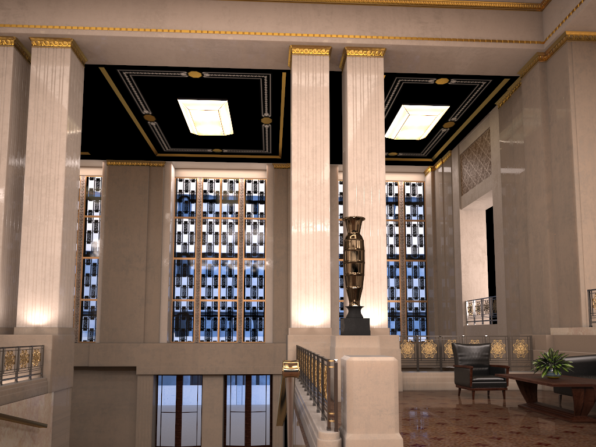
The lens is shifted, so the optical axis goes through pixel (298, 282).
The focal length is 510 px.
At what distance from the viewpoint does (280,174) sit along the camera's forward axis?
1628cm

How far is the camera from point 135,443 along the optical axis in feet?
50.9

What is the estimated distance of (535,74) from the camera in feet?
32.8

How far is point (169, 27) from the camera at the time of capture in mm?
9358

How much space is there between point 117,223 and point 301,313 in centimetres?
905

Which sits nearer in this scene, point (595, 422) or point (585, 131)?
point (595, 422)

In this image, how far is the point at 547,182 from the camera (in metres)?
9.62

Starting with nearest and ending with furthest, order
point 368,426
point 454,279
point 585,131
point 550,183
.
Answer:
1. point 368,426
2. point 585,131
3. point 550,183
4. point 454,279

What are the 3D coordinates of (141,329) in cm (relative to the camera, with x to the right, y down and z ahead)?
(-474, 142, 1554)

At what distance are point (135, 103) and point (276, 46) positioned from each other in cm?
444

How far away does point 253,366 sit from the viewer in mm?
15263

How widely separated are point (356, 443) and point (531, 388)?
4.26 metres

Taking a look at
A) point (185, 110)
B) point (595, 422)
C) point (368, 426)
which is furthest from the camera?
point (185, 110)

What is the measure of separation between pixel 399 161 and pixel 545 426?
12079 millimetres

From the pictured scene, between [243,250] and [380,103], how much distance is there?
807 centimetres

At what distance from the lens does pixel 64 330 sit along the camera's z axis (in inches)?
361

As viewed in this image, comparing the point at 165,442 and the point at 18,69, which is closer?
the point at 18,69

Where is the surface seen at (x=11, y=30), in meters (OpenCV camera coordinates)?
(-5.14, -4.52, 9.21)

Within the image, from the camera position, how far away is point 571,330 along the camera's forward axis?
28.2 ft

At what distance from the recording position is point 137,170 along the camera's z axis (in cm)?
1601

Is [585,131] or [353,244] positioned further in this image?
[585,131]

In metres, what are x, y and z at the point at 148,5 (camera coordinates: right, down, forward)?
(-2.73, -5.07, 9.38)

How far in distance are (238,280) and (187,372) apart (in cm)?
333
